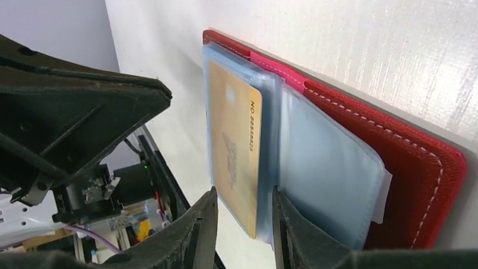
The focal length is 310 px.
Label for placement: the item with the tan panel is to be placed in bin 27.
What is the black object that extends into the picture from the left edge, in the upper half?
It is a jaw of the gripper.
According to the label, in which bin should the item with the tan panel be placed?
Bin 27.
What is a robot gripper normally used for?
Grasping and holding objects.
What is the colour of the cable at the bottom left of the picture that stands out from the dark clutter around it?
The cable is purple.
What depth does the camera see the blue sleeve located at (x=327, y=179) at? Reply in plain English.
About 11 cm from the camera.
